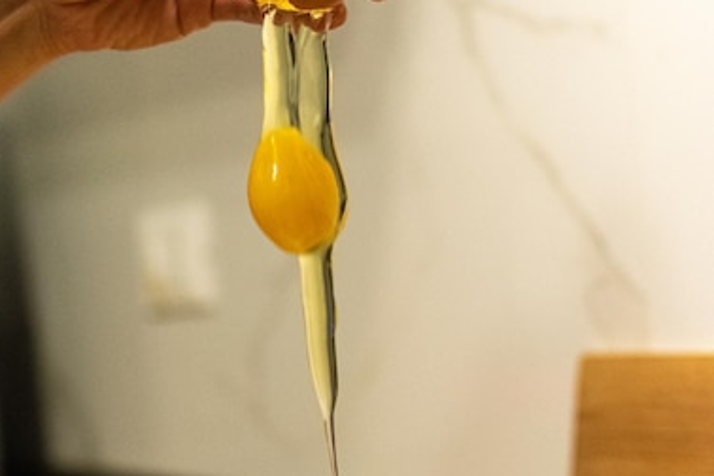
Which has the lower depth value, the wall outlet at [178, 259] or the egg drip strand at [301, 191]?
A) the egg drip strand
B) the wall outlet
A
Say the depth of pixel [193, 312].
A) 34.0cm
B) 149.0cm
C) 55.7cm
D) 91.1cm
B
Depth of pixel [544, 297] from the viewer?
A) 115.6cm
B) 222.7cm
A
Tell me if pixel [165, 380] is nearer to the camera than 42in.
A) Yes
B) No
B
